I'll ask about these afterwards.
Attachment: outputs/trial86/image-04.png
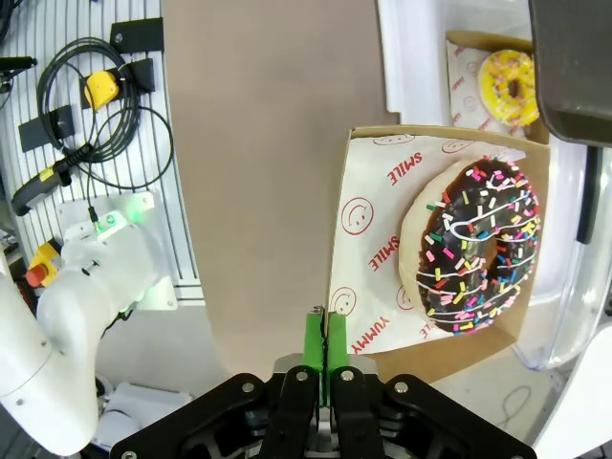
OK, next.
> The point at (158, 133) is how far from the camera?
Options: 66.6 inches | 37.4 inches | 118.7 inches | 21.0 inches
21.0 inches
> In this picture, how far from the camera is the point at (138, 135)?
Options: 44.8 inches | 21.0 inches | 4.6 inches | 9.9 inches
21.0 inches
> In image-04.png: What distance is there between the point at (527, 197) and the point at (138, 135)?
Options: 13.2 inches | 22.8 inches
22.8 inches
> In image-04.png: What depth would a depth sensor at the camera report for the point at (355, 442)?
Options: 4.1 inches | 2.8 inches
2.8 inches
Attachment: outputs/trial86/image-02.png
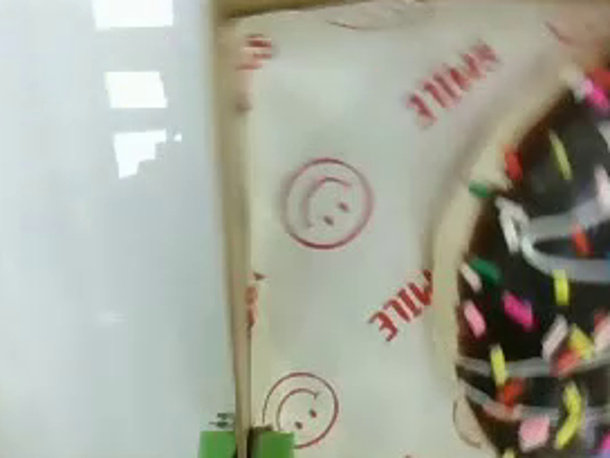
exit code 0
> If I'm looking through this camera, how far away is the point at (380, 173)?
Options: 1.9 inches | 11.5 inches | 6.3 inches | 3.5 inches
6.3 inches
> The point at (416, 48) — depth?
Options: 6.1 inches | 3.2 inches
6.1 inches
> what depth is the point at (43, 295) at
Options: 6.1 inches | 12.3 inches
6.1 inches
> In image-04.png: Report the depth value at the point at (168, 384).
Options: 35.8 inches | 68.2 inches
68.2 inches
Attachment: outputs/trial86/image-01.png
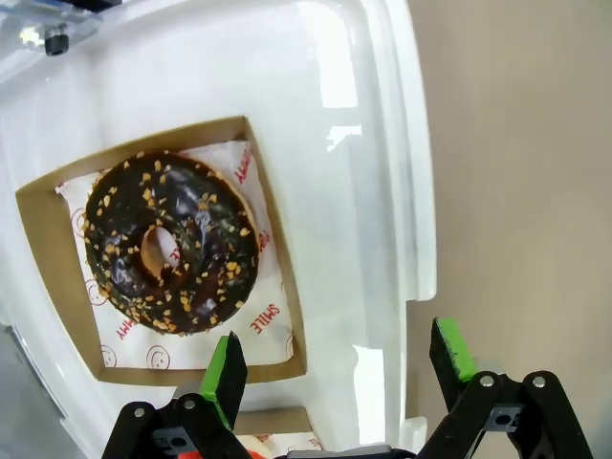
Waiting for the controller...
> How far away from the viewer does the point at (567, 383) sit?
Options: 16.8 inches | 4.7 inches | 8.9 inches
8.9 inches
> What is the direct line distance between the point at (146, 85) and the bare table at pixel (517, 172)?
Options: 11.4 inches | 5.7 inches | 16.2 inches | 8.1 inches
8.1 inches
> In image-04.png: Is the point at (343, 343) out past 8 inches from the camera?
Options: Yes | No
No
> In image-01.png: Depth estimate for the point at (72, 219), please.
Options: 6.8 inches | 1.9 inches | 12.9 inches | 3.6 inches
6.8 inches
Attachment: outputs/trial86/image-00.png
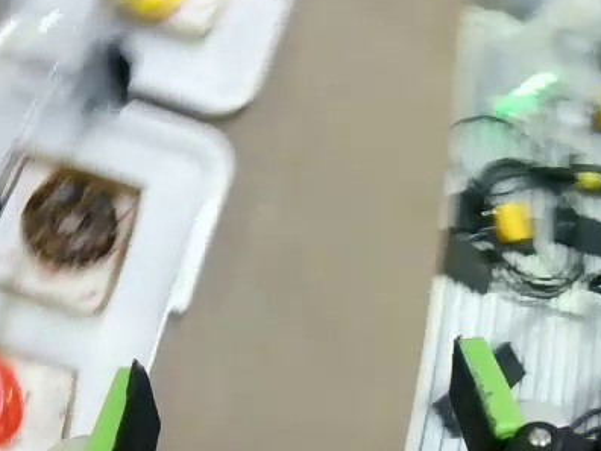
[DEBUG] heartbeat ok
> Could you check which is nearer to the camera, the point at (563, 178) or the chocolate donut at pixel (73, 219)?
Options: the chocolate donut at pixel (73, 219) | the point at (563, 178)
the chocolate donut at pixel (73, 219)
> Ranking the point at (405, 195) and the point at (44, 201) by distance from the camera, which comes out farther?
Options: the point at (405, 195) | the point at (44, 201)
the point at (405, 195)
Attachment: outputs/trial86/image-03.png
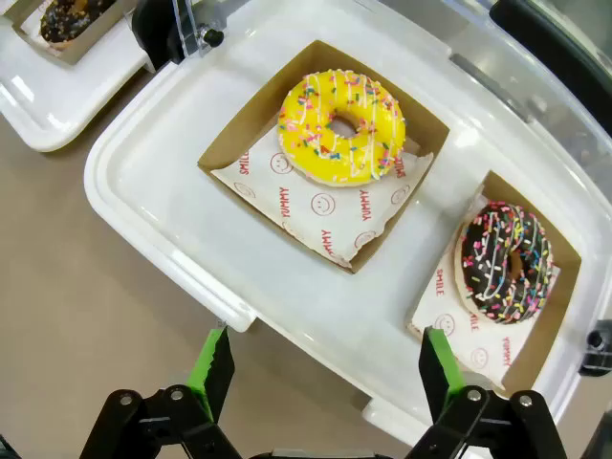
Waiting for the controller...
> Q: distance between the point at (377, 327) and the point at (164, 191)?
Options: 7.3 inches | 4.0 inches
7.3 inches
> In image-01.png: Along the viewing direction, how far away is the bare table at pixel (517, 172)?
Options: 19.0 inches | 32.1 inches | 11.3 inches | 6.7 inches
6.7 inches
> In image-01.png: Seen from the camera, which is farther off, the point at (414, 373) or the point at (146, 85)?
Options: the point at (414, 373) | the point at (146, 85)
the point at (414, 373)
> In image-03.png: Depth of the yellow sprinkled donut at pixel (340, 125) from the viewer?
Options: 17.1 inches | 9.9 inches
9.9 inches
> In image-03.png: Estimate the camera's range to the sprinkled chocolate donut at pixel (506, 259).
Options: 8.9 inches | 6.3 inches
8.9 inches
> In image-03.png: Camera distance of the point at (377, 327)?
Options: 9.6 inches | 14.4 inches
9.6 inches
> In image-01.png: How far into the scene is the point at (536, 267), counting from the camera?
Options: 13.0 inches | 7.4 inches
7.4 inches
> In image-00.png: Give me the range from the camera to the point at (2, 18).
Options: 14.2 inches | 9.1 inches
14.2 inches
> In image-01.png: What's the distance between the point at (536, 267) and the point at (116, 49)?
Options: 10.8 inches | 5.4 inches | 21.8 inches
10.8 inches
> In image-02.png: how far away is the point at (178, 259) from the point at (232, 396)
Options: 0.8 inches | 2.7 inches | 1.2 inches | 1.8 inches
1.2 inches
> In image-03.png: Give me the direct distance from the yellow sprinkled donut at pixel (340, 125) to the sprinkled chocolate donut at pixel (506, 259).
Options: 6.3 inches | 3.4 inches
6.3 inches
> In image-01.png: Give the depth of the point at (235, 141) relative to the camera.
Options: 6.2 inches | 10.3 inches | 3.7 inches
6.2 inches
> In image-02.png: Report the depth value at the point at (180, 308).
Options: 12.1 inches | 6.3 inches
6.3 inches
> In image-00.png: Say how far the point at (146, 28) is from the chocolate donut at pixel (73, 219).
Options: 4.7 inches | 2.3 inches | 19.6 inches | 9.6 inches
9.6 inches
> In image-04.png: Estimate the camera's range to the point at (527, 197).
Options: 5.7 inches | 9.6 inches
5.7 inches
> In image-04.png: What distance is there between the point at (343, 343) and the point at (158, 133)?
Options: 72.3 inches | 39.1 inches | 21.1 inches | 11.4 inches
21.1 inches
